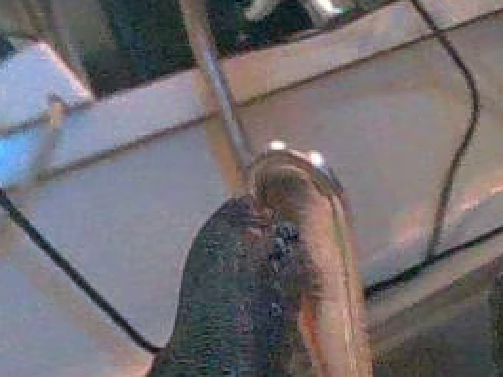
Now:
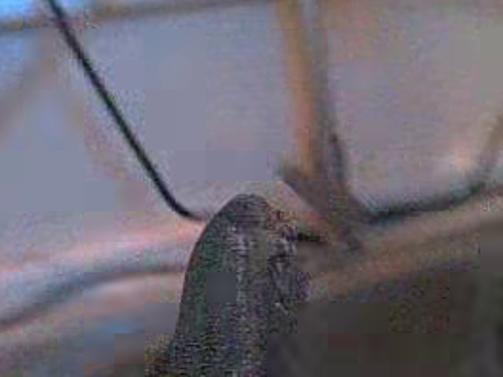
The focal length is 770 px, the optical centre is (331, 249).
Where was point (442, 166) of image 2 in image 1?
[395, 239]
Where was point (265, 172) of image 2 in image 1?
hidden
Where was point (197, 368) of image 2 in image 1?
on the gripper
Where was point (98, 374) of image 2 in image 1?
out of view
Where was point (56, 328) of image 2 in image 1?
out of view
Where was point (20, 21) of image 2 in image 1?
out of view
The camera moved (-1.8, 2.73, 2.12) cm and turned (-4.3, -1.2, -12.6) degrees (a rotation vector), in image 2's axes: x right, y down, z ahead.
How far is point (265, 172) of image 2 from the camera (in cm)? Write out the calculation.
Match in image 1: hidden, so can't triangulate
Depth ≈ 58.9 cm
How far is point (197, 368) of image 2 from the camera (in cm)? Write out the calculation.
Match in image 1: it moves with the camera, so can't triangulate
Depth ≈ 7.0 cm
